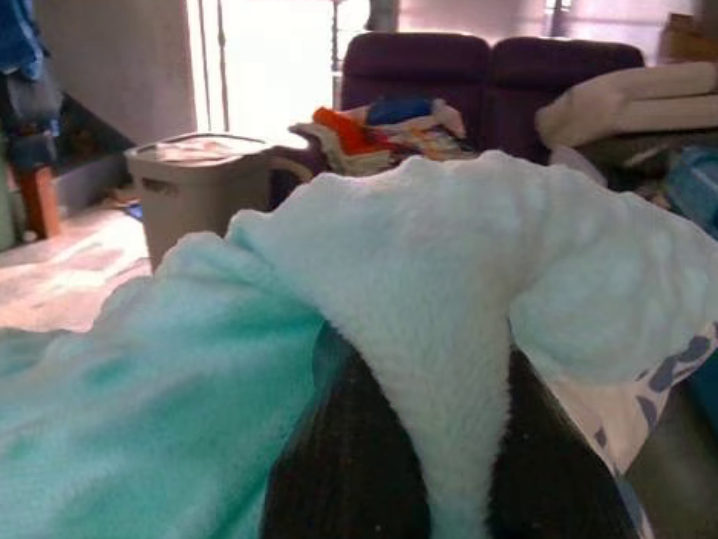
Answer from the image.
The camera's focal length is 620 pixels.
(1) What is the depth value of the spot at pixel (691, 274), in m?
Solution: Roughly 0.148 meters
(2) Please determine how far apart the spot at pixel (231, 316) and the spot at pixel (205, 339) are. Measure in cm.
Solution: Roughly 0.5 centimeters
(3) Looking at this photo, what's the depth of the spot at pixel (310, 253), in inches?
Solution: Roughly 3.7 inches
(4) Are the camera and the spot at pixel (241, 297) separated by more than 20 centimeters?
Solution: No
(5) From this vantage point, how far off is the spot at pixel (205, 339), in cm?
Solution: Roughly 10.0 centimeters
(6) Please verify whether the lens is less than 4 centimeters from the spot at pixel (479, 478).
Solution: No
